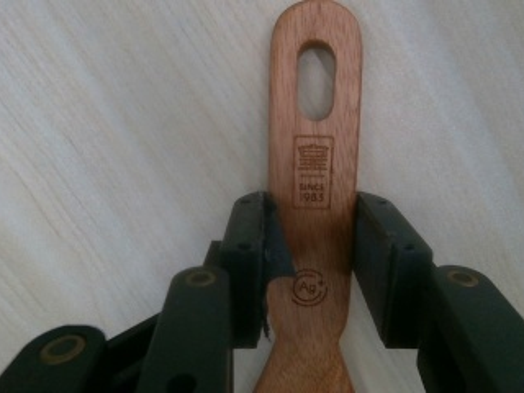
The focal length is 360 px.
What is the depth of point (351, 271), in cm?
9.6
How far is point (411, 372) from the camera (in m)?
0.133
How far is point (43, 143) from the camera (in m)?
0.115
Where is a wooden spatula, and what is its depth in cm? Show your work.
Pixel: (315, 164)
Endpoints: (272, 195), (353, 198)
Size in the image = sqrt((353 - 272)^2 + (198 - 195)^2) = 81 px
Actual size: about 2.1 cm
Depth = focal length * actual size / size in the image = 360 * 2.1 / 81 = 9.3 cm
